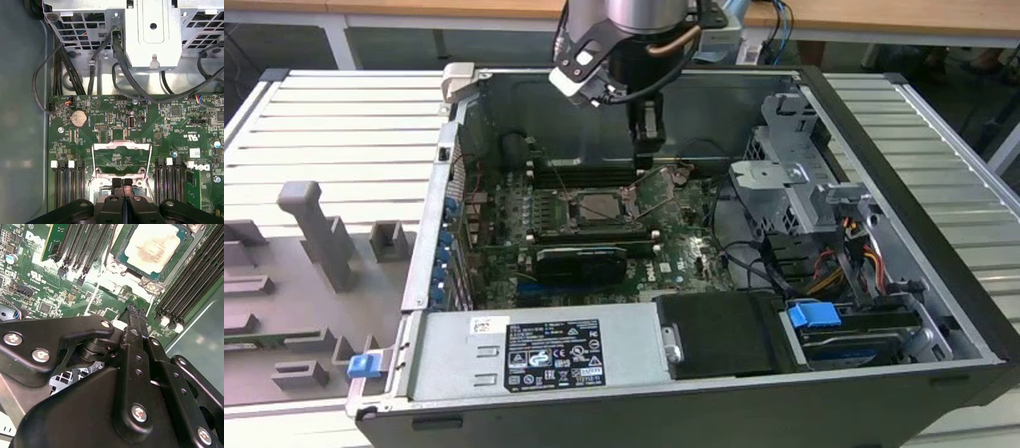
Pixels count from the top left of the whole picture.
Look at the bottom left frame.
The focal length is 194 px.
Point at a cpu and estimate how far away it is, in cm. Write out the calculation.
Position in the image: (151, 244)
Endpoints: (133, 233), (171, 256)
Size in the image = sqrt((171 - 133)^2 + (256 - 233)^2) = 44 px
Actual size: about 4.3 cm
Depth = focal length * actual size / size in the image = 194 * 4.3 / 44 = 19.0 cm
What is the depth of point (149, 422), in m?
0.06
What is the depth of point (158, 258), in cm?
18.9
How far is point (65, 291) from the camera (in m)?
0.22
